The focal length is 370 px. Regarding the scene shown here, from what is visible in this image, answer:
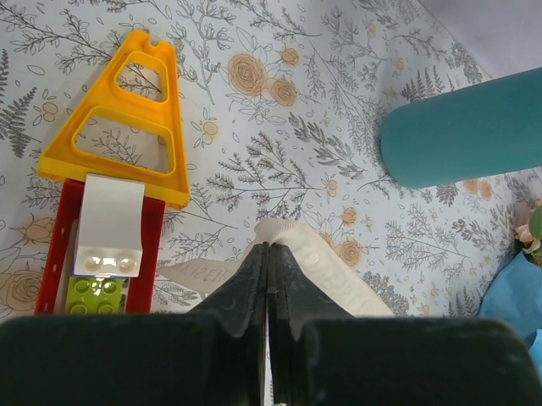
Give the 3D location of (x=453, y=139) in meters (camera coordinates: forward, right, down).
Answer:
(0.338, 0.172, -0.059)

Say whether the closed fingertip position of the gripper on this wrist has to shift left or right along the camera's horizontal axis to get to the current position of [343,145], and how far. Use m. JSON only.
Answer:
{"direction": "right", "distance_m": 0.076}

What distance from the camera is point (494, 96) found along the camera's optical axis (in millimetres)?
311

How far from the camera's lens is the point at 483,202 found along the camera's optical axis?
51.8cm

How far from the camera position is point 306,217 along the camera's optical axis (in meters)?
0.355

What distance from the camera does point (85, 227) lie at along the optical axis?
195 mm

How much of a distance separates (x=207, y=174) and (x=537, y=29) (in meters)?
0.496

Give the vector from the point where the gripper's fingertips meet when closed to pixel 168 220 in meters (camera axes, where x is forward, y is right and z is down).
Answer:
(0.138, -0.082, -0.007)

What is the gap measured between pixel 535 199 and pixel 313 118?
18.61 inches

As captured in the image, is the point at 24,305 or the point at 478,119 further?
the point at 478,119

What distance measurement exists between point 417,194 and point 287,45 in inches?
9.22

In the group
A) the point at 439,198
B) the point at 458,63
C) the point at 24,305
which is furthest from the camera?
the point at 458,63

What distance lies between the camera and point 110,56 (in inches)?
10.85

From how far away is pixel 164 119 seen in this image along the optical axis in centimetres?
27.1

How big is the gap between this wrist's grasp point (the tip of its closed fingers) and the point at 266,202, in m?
0.186

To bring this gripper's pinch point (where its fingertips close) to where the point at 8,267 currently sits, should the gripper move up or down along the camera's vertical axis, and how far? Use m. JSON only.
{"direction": "down", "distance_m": 0.021}

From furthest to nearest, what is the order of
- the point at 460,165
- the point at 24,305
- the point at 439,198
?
the point at 439,198 > the point at 460,165 > the point at 24,305

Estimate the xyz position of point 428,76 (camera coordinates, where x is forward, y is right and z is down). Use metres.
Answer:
(0.474, 0.207, -0.167)

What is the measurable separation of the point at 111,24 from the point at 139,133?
84mm

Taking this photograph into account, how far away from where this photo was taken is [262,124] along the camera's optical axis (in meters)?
0.339

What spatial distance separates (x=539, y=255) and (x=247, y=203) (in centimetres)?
46.1

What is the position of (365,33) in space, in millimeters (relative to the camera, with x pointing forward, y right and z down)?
(421, 110, -197)

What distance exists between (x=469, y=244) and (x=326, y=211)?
254 mm

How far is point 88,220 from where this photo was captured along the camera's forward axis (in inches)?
7.80

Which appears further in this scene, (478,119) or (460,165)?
(460,165)

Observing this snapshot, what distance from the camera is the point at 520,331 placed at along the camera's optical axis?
454 millimetres

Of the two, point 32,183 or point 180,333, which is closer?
point 180,333
